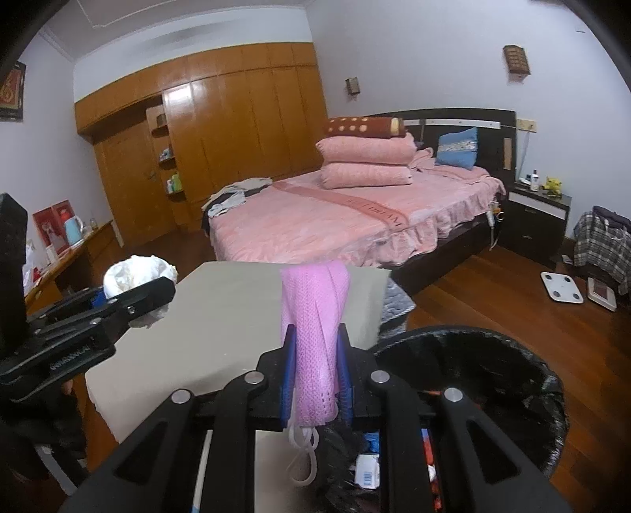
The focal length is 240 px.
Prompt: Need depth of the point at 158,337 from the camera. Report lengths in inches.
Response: The depth is 18.2 inches.

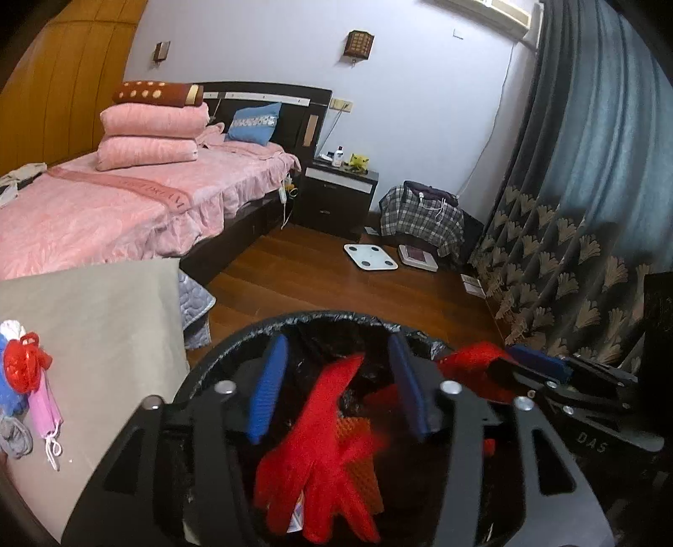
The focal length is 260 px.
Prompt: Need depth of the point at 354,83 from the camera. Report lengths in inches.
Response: The depth is 62.1 inches.

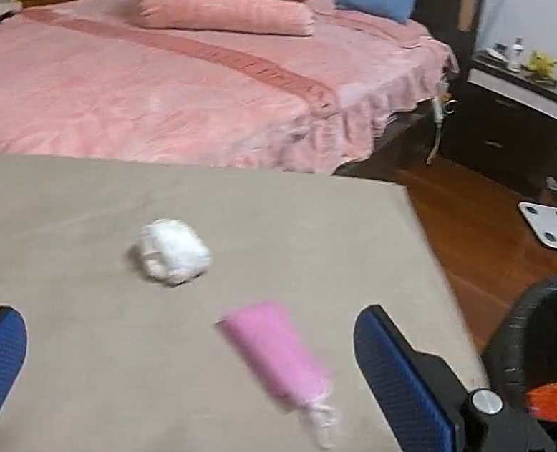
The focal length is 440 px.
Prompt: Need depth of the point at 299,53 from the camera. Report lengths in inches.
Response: The depth is 48.8 inches.

